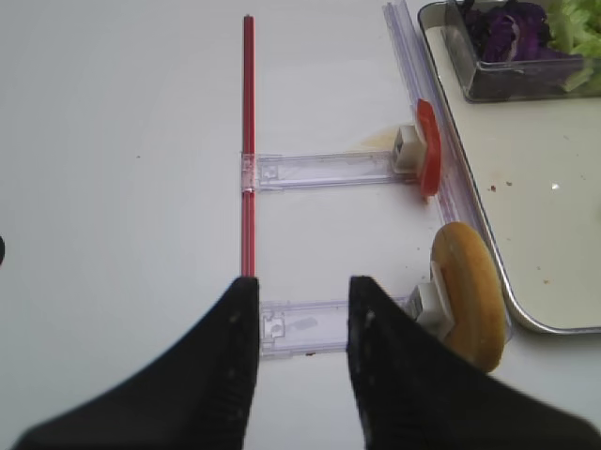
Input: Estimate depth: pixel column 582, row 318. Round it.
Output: 32 cm.
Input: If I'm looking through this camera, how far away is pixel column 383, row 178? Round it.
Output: 39 cm.
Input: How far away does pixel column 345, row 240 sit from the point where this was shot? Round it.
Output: 36 cm.
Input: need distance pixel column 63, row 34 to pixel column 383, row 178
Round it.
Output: 38 cm.
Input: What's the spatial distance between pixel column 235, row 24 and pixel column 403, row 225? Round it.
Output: 29 cm.
